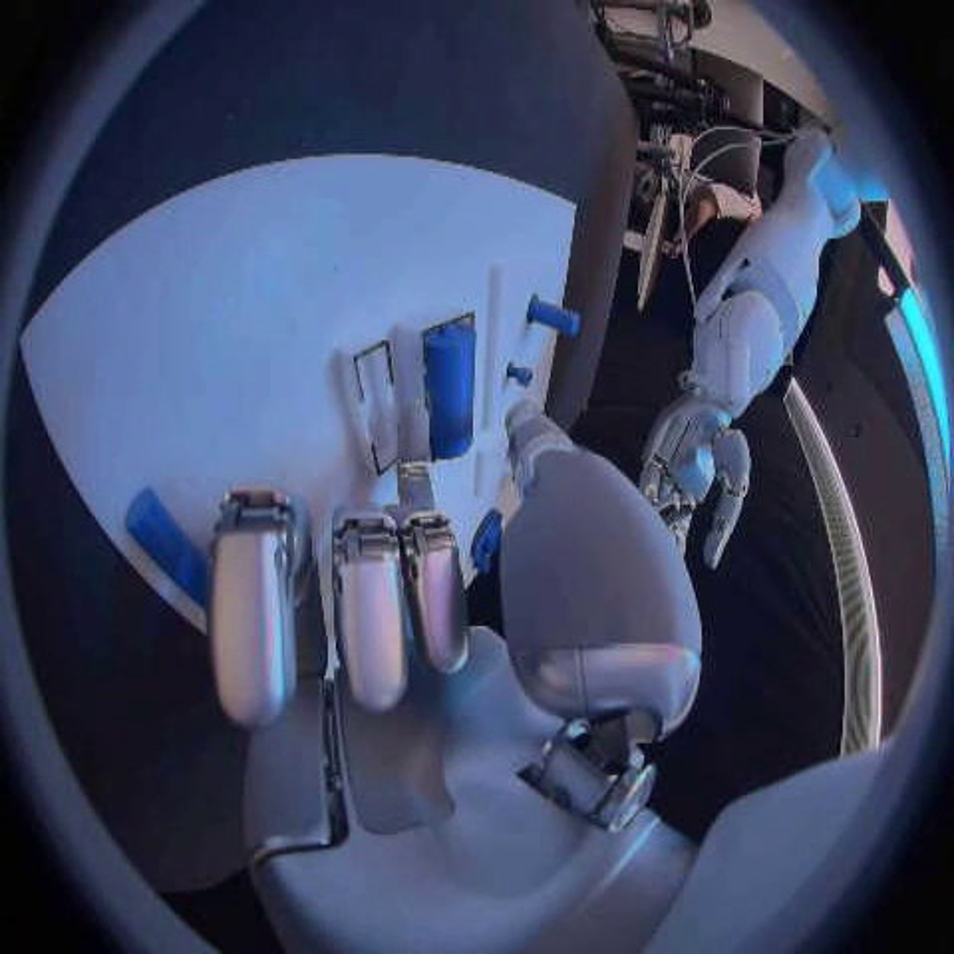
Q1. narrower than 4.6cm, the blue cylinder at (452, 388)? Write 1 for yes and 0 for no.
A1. 1

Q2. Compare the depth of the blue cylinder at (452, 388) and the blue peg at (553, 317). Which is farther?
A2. The blue peg

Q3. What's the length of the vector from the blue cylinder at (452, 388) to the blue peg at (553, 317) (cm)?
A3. 12cm

